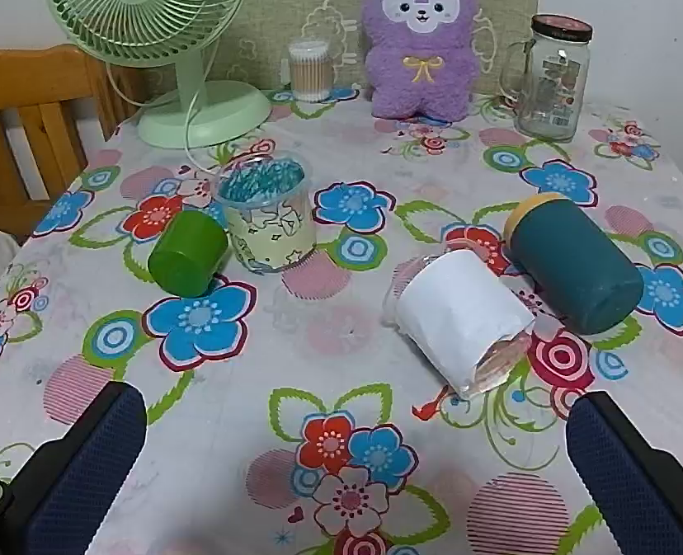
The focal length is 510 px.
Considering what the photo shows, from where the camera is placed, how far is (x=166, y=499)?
259 millimetres

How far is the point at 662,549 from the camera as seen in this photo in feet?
0.212

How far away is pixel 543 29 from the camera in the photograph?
0.473 metres

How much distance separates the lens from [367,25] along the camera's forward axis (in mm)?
558

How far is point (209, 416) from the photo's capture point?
11.87 inches

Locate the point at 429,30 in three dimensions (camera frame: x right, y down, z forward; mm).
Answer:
(100, -280, 524)

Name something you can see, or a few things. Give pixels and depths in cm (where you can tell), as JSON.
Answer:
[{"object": "green fan", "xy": [158, 6], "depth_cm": 41.2}, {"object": "cotton-swab tub", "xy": [308, 69], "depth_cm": 61.4}, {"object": "small green cup", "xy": [187, 255], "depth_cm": 35.0}, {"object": "glass jar", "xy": [554, 76]}, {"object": "flowered tablecloth", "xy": [348, 344], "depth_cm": 34.2}, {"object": "purple plush", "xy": [418, 39], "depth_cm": 52.9}]

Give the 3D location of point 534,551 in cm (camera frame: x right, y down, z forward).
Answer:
(10.0, 14.7, 22.8)

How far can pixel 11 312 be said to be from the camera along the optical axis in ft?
1.199

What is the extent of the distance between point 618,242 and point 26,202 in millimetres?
931

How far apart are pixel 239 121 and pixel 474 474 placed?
47.5 centimetres

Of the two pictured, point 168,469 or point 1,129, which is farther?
point 1,129

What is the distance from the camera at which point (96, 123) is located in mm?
714

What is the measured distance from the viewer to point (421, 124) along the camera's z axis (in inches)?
23.12

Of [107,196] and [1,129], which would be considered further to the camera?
[1,129]

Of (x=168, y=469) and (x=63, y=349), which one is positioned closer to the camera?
(x=168, y=469)

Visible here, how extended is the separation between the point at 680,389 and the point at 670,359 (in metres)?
0.027

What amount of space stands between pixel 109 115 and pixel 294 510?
63.7cm
